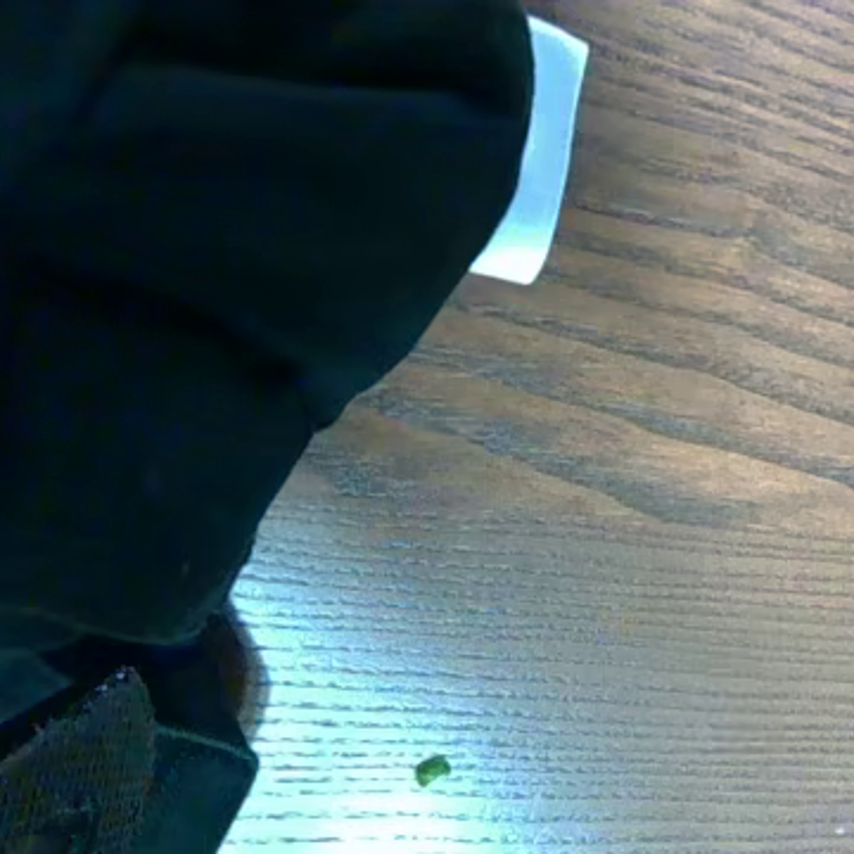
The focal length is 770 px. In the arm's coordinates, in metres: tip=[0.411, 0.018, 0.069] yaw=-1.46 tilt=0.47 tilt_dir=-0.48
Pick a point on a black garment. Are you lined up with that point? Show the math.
Black garment: at (81, 333)
Where the gripper would land: (387, 553)
Gap right in the image ≈ -0.053 m
Gap up in the image ≈ 0.046 m
Image right, in the arm's axes = (cos(yaw), sin(yaw)) = (cos(-1.46), sin(-1.46)) = (0.111, -0.994)
Image up, in the arm's axes = (-sin(yaw), cos(yaw)) = (0.994, 0.111)
Move = gap right × image right + gap up × image up = -0.053 × (0.111, -0.994) + 0.046 × (0.994, 0.111) = (0.040, 0.058) m
Target = tip + move = (0.411, 0.018) + (0.040, 0.058) = (0.451, 0.076) m
Distance to move = √(0.040² + 0.058²) = 0.070 m
Lined up (within 0.02 m)? 0.070 ≥ 0.02, so no
